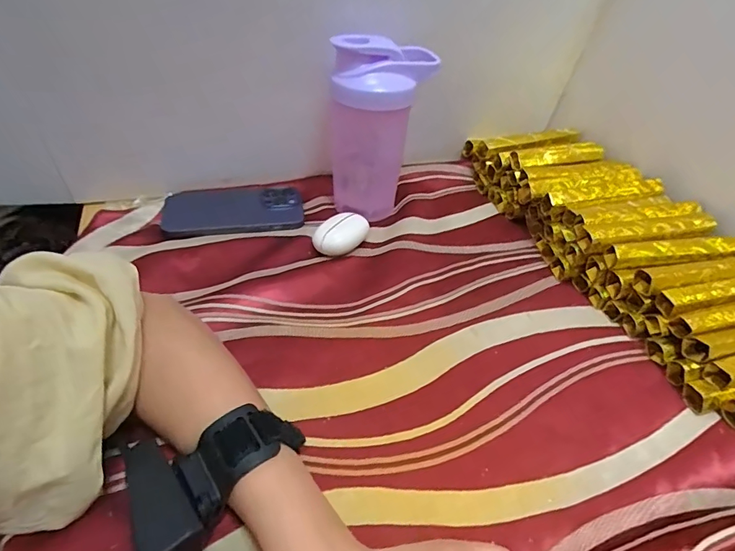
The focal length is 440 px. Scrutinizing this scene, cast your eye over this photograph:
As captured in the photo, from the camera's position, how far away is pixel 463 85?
0.540 meters

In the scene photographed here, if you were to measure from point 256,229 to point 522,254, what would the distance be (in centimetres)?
28.4

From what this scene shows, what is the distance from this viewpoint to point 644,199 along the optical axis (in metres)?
0.452

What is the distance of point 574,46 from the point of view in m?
0.550

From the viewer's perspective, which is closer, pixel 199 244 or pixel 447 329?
pixel 447 329

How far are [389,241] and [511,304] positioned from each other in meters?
0.139

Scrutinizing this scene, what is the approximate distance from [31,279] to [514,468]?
12.79 inches

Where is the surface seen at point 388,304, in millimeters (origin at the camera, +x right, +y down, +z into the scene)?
(19, 27, 398)

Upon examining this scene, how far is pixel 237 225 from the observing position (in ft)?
1.496

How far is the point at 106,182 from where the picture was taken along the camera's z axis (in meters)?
0.463

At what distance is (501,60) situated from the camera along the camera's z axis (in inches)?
20.91

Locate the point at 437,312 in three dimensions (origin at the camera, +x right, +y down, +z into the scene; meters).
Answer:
(0.063, 0.034, 0.399)

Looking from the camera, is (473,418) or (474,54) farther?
(474,54)

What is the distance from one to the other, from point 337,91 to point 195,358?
0.281 meters

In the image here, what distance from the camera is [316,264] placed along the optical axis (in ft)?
1.409

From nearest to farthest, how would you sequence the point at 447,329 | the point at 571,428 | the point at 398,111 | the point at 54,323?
the point at 54,323
the point at 571,428
the point at 447,329
the point at 398,111

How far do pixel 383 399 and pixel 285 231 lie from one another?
0.726 ft

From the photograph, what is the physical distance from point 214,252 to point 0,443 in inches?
9.84

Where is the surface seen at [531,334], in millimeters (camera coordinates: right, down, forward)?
(145, 52, 388)

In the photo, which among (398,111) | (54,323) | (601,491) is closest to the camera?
(54,323)

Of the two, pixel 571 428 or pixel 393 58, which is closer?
pixel 571 428

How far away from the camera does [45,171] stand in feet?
1.451

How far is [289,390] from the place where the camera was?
0.328 metres
